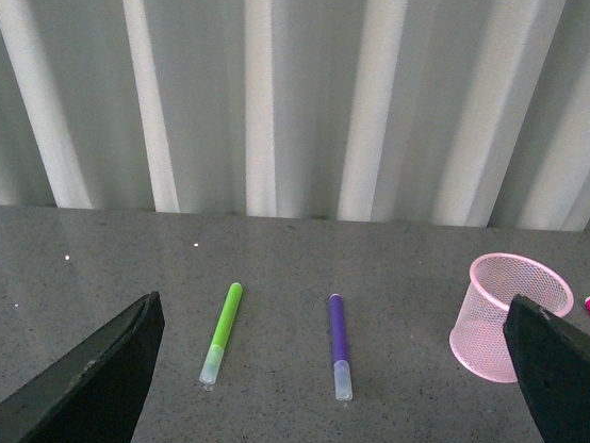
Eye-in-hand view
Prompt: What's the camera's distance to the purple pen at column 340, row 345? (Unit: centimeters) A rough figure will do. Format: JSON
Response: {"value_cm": 44}

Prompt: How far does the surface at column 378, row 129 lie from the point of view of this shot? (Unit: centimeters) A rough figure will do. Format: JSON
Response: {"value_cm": 58}

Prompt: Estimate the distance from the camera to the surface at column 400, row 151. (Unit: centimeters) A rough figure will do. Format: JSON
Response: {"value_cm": 62}

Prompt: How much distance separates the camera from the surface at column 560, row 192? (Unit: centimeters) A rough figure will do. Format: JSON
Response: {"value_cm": 64}

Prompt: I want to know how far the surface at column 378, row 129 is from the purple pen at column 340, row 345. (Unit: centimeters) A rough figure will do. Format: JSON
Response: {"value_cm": 30}

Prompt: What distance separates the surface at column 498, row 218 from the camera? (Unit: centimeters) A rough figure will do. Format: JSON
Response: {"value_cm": 71}

